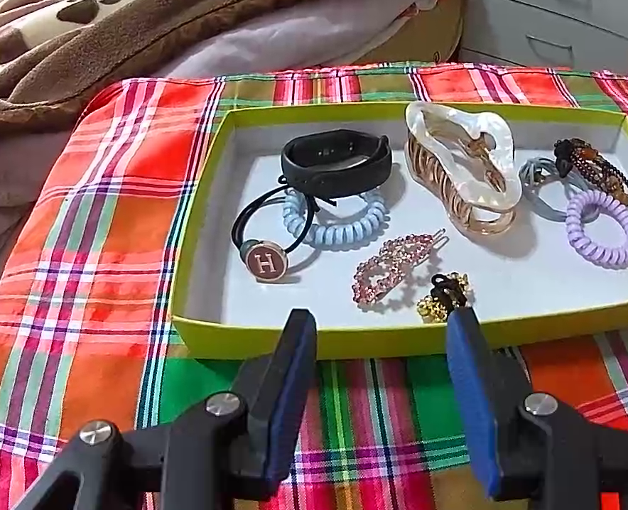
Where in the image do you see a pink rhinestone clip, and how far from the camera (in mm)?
(389, 270), 208 mm

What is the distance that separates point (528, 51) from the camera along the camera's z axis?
29.82 inches

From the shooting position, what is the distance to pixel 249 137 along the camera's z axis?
26.9 cm

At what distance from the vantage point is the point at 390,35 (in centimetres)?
65.9

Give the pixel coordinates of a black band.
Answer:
(335, 160)

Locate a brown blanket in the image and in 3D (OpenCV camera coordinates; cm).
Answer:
(101, 3), at (-38.6, -41.2, 59.8)

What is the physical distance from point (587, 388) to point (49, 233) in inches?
12.01

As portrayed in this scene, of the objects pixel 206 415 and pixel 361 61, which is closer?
pixel 206 415

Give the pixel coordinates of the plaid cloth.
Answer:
(386, 501)

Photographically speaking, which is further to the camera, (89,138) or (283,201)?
(89,138)

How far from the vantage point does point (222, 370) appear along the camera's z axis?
0.613 ft

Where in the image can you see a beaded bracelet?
(595, 160)

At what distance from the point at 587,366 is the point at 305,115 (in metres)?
0.211

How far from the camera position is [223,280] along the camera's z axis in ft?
0.704

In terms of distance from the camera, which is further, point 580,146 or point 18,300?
point 580,146

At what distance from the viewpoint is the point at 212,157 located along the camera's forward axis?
23.3 centimetres

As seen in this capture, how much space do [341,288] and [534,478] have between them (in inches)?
5.84

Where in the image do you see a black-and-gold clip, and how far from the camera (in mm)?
(443, 295), 185 mm

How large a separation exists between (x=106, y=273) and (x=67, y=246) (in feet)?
0.123

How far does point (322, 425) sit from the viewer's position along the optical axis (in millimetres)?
169

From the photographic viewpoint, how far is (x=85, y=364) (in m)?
0.188

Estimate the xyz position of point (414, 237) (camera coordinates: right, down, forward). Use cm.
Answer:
(5.0, -0.8, 21.5)

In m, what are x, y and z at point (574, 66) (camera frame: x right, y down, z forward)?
(0.526, -0.381, 0.717)
